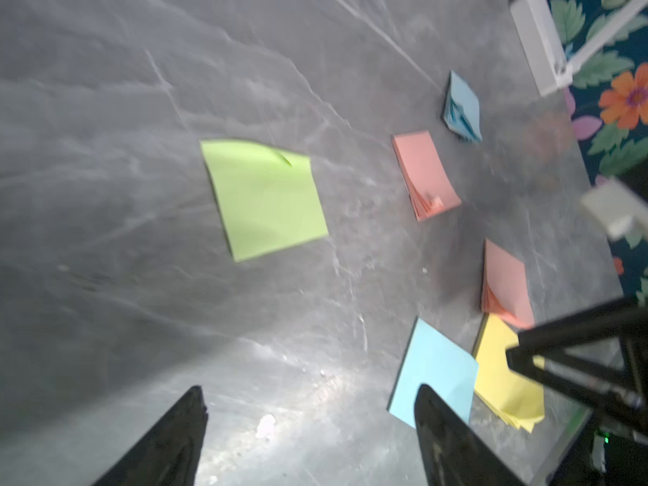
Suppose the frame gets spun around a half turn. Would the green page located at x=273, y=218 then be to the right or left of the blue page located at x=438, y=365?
right
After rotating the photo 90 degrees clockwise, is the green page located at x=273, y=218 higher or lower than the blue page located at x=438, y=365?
higher
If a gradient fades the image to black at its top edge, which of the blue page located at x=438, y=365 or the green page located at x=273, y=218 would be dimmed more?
the green page
